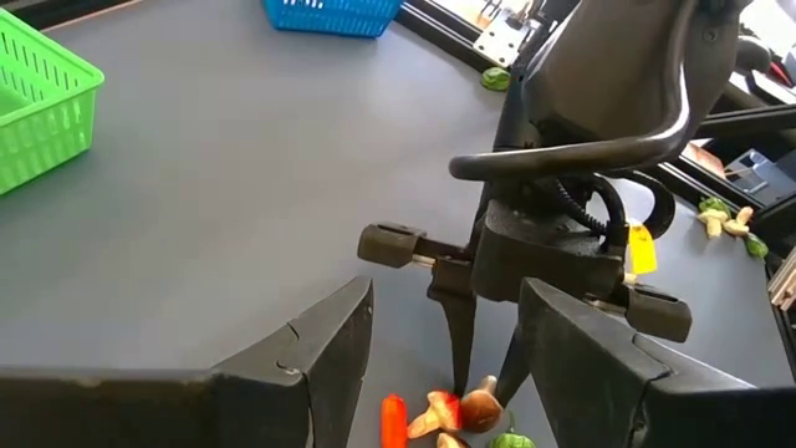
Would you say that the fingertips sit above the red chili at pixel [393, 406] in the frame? Yes.
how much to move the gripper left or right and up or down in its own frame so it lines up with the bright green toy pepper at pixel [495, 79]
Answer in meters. The sideways and vertical offset from the gripper's axis to the bright green toy pepper at pixel [495, 79] is 0.102 meters right and 0.059 meters up.
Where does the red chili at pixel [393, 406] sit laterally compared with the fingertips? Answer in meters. Probably 0.015 meters left.
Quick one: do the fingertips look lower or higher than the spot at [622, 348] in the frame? In the frame, the fingertips appear higher than the spot at [622, 348].
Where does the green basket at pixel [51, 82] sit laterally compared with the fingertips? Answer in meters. Probably 0.218 meters left.
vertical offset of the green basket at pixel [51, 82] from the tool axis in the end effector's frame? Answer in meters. The TCP, moving up or down in the end effector's frame to center on the green basket at pixel [51, 82], needs to go 0.056 meters up.
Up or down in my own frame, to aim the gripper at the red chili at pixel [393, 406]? For pointing at the red chili at pixel [393, 406], the required vertical shift in the tool frame is down.
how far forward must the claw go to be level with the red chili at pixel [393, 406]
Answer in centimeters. 8.3 centimeters forward.
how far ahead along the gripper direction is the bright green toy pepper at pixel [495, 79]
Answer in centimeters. The bright green toy pepper at pixel [495, 79] is 42.4 centimeters ahead.
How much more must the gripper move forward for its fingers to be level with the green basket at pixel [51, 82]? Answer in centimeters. Approximately 15.3 centimeters.
